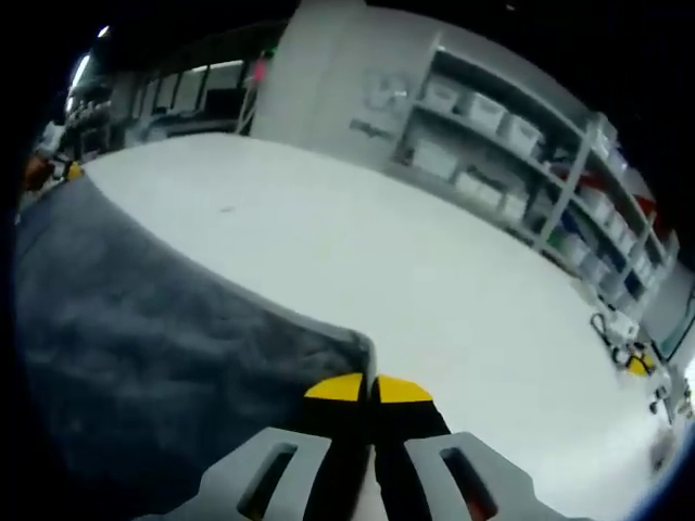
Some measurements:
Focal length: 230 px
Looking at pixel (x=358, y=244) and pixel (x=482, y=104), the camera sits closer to pixel (x=358, y=244).
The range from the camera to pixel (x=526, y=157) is 137.2 cm.
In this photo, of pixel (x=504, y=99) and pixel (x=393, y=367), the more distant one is pixel (x=504, y=99).
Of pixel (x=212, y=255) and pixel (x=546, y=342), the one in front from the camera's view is pixel (x=212, y=255).
